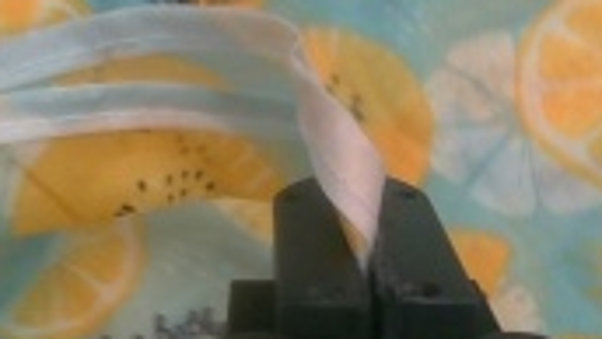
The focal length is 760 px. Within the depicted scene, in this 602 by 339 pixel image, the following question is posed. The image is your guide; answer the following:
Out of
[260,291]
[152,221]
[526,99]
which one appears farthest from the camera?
[526,99]

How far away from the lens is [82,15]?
17.0cm

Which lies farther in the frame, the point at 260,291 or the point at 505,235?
the point at 505,235

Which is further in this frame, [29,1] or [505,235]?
[29,1]

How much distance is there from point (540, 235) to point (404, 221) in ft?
0.187

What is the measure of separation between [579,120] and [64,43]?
0.103 meters

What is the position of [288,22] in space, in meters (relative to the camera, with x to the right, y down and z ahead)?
(-0.003, -0.032, 0.167)

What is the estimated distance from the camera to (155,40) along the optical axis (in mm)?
150

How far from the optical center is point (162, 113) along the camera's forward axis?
14.5 centimetres

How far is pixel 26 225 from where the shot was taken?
0.137 meters

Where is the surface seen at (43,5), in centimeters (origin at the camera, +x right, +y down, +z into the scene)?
(-5.8, -3.7, 17.2)

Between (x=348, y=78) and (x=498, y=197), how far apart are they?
39 millimetres

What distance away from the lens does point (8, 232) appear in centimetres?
13.6

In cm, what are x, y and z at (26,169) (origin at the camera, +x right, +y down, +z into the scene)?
(-5.1, 0.0, 14.0)

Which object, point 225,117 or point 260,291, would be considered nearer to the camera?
point 260,291

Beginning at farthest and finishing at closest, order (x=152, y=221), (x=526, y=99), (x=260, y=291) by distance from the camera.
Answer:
(x=526, y=99), (x=152, y=221), (x=260, y=291)

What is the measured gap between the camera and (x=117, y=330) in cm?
11.7

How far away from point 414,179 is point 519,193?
20 mm

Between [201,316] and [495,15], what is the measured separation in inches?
3.66

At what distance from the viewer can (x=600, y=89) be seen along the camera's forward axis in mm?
155

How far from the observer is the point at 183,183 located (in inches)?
5.54

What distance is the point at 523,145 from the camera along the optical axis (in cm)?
15.2

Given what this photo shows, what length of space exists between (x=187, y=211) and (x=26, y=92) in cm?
4.3
